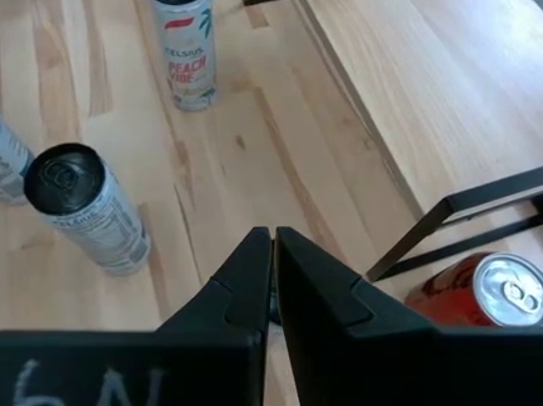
Operator: Relative to the red can at 491,291, is the camera's pointing error a rightward one?
Robot: No.
Operator: Measuring the gap starting at the black-topped can at 71,186 and ending at the gripper, which direction would the ruler point, from the camera's view, left or right?
Robot: Right.
Operator: If the red can at 491,291 were nudged slightly to the right in the image, would the gap between it and the black-topped can at 71,186 in the photo shrink?
Robot: No.
